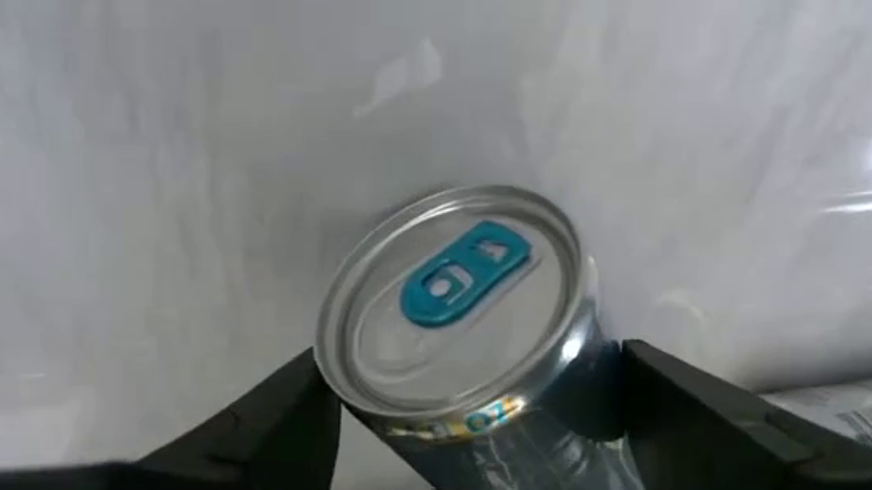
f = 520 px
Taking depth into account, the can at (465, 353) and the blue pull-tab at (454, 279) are 15 mm apart.
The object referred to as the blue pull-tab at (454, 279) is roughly 24 mm long.
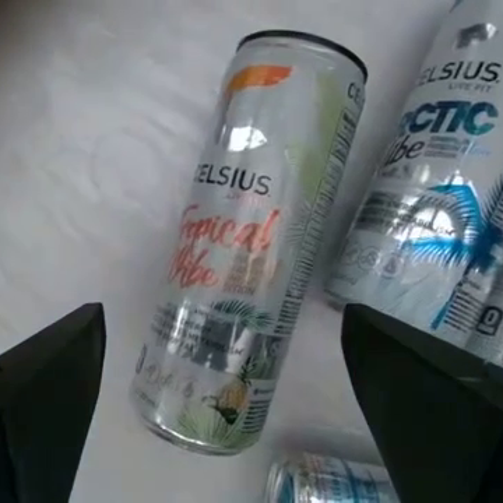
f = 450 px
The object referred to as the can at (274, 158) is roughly 165 mm long.
